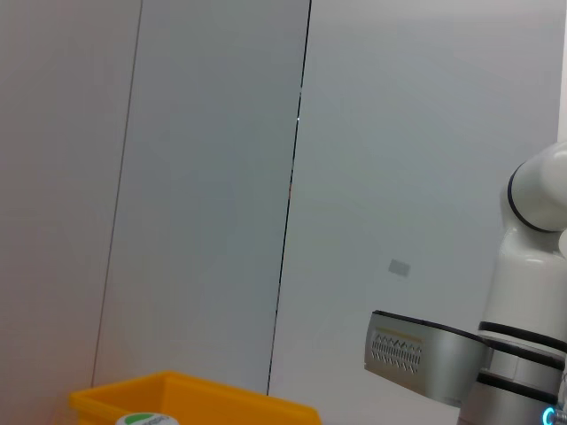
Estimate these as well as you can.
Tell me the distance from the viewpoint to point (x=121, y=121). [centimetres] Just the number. 56.1
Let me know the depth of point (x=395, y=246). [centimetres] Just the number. 85.0
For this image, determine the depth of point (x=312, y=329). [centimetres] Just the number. 88.8
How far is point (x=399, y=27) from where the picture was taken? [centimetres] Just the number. 88.1
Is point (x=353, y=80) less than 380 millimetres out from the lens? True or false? False.
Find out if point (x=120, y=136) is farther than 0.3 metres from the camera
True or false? True.
